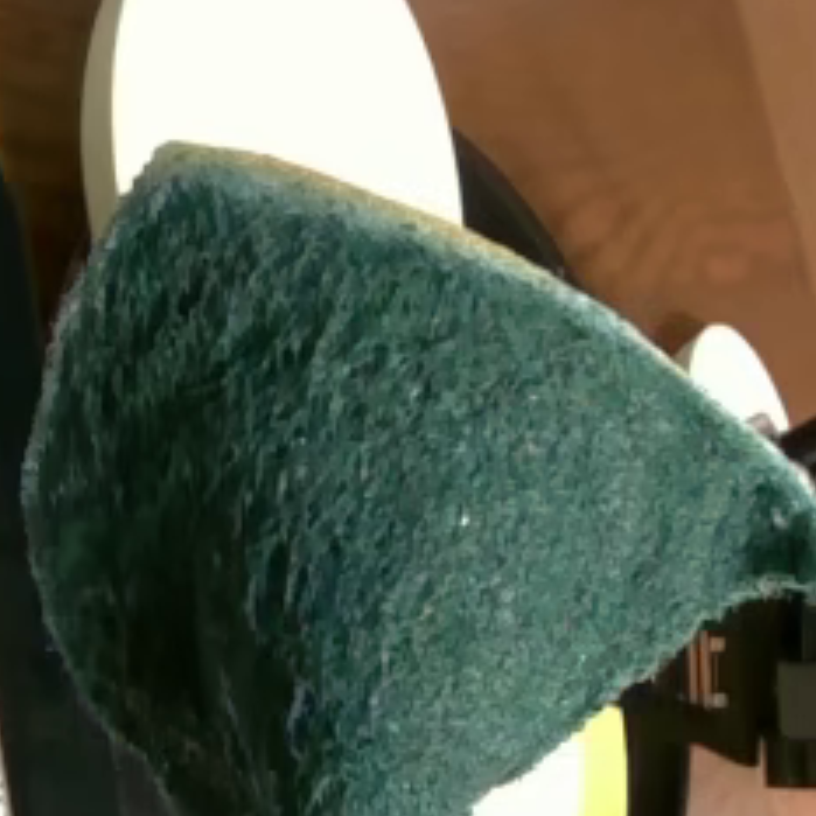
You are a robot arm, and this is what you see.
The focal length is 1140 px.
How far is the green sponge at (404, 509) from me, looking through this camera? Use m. Around 0.087 metres.
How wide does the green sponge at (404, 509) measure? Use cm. Just about 5.3 centimetres.
